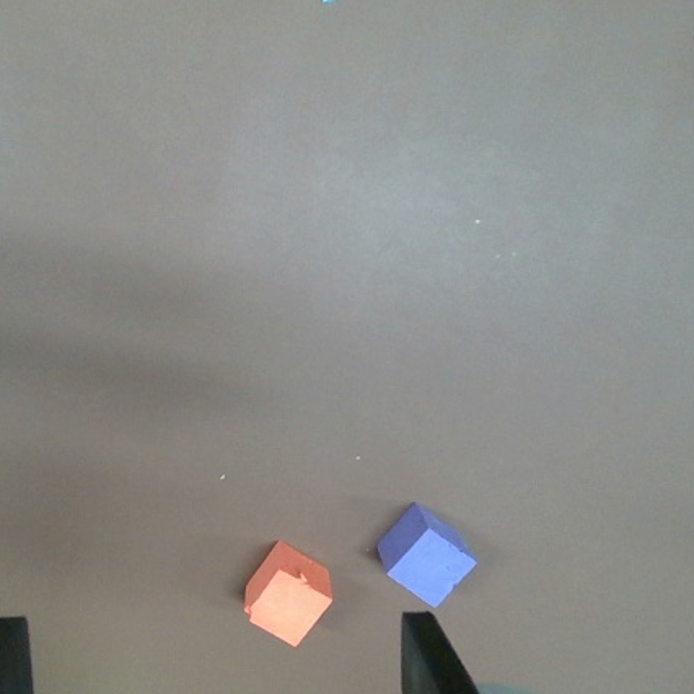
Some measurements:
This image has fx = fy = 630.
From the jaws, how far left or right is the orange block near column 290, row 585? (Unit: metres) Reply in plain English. The horizontal offset in the image from the tool tip to the orange block near column 290, row 585 is 0.043 m right.
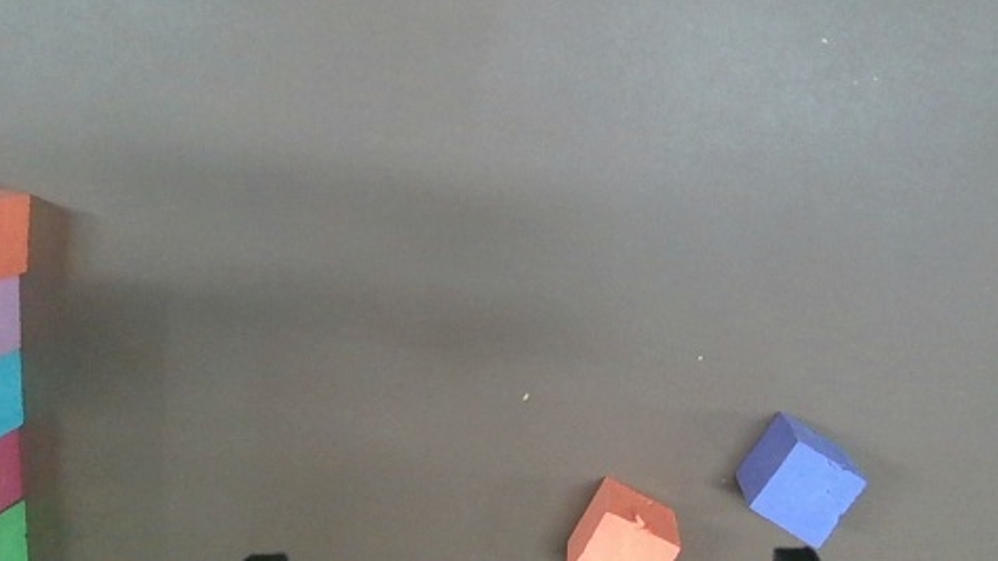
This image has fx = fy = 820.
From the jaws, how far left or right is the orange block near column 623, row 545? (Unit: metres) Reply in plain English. The horizontal offset in the image from the tool tip to the orange block near column 623, row 545 is 0.038 m right.
